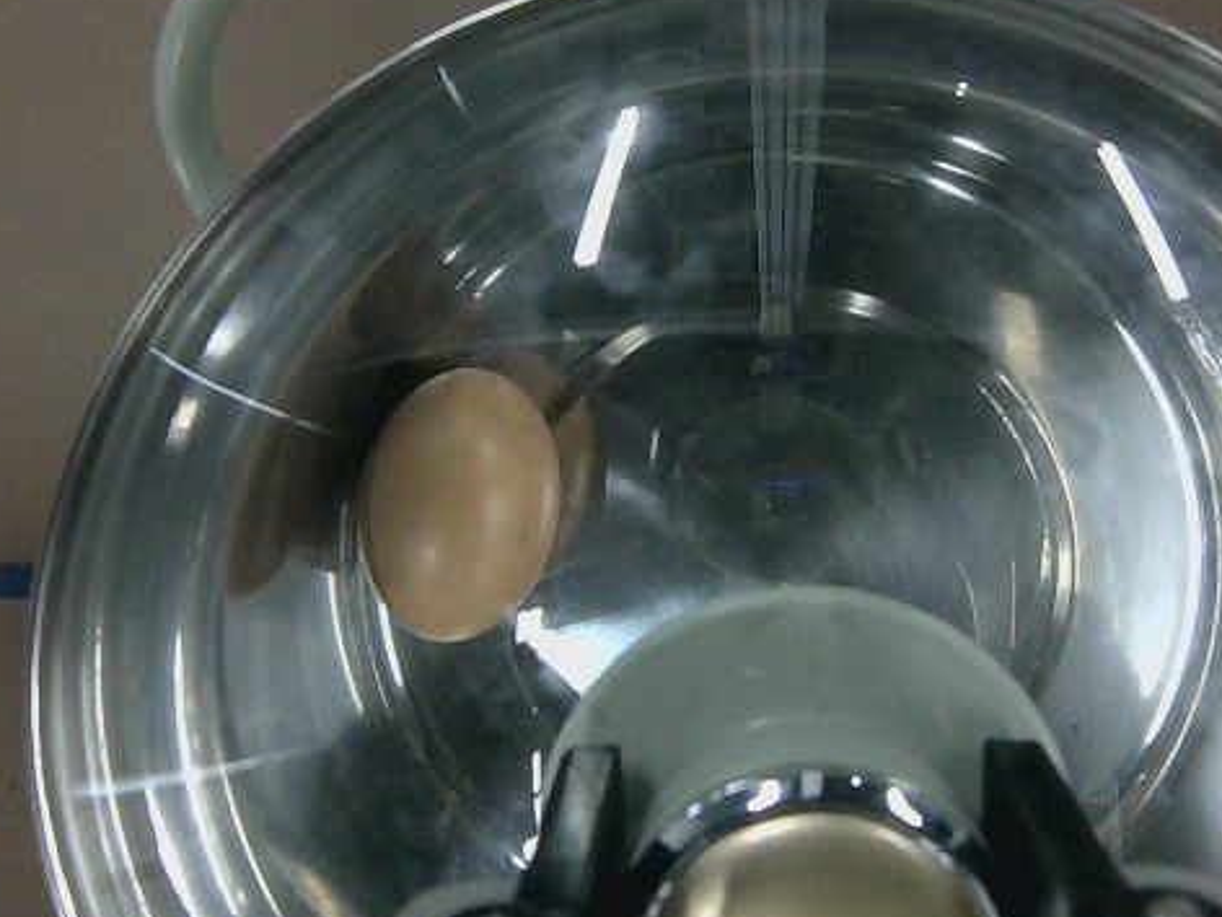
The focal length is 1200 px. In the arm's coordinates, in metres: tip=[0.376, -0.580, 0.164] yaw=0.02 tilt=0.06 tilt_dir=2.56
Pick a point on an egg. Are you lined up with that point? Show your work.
Egg: pixel (459, 503)
Spot straight below the gripper: (800, 817)
Error right in the picture ≈ -0.067 m
Error up in the picture ≈ 0.028 m
Picture right, in the arm's axes = (cos(yaw), sin(yaw)) = (cos(0.02), sin(0.02)) = (1.000, 0.020)
Picture up, in the arm's axes = (-sin(yaw), cos(yaw)) = (-0.020, 1.000)
Move = error right × picture right + error up × picture up = -0.067 × (1.000, 0.020) + 0.028 × (-0.020, 1.000) = (-0.068, 0.027) m
Goal = tip + move = (0.376, -0.580) + (-0.068, 0.027) = (0.308, -0.553) m
Distance to move = √((-0.068)² + 0.027²) = 0.073 m
Lined up (within 0.02 m)? 0.073 ≥ 0.02, so no
